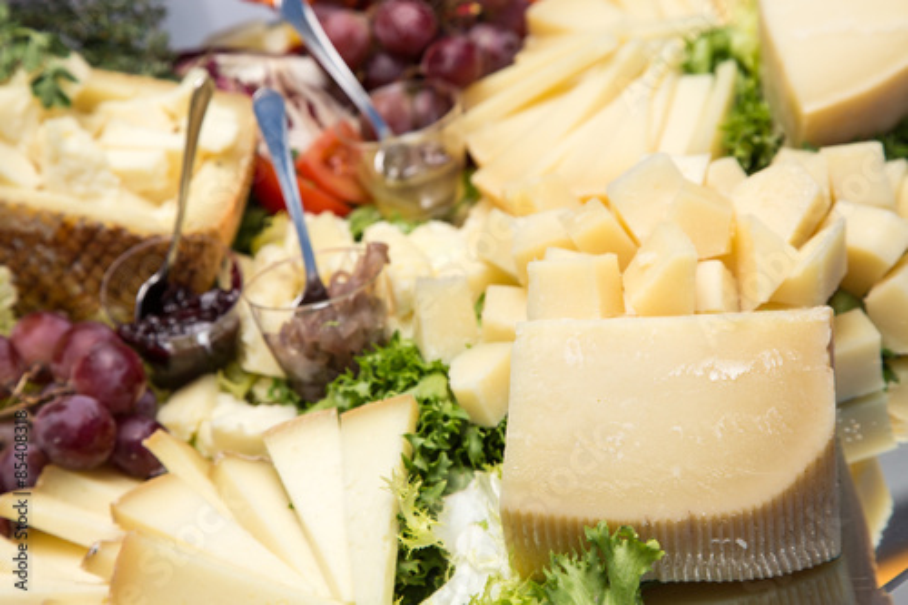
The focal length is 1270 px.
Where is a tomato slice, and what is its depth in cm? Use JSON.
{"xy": [305, 191], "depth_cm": 70.5}
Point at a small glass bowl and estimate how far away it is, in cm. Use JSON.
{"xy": [178, 326], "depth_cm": 61.0}
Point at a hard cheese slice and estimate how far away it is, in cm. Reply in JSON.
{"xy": [676, 438], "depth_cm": 47.0}
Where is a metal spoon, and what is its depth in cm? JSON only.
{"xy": [186, 173], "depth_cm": 63.5}
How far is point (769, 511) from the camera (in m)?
0.46
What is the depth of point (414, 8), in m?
0.75
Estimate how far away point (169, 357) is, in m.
0.61
